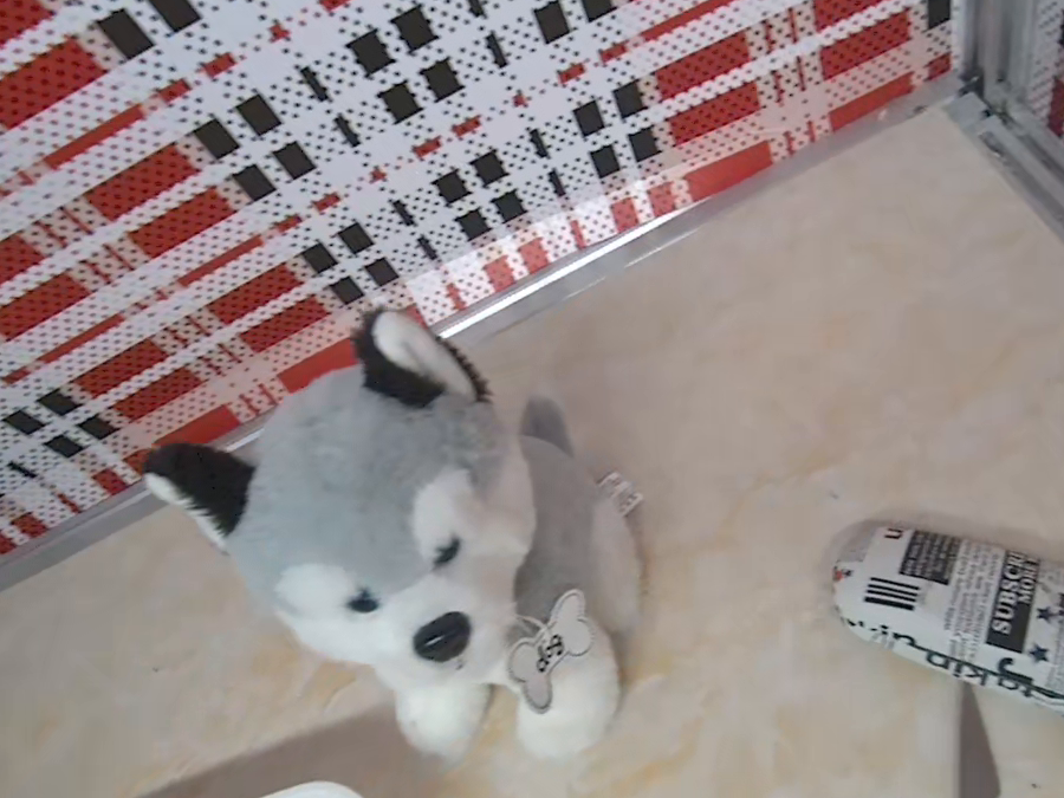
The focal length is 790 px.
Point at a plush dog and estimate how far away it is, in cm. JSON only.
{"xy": [426, 536], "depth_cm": 28.2}
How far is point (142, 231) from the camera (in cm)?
53.0
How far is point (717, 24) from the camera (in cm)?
54.4
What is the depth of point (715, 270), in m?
0.561
